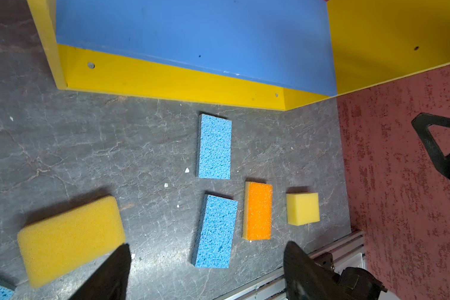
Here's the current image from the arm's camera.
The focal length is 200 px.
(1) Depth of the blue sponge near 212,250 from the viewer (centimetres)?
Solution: Approximately 38.1cm.
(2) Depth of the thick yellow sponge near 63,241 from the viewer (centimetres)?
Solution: Approximately 26.0cm.
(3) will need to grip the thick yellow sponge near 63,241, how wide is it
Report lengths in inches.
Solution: Looks like 2.7in.
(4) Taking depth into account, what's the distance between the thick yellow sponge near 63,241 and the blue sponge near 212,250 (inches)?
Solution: Approximately 9.5in.
